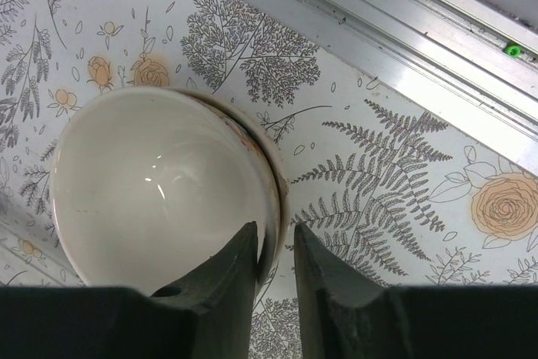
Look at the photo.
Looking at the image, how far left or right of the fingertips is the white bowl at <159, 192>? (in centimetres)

Left 7 centimetres

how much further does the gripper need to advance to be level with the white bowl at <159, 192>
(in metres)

Approx. 0.04 metres

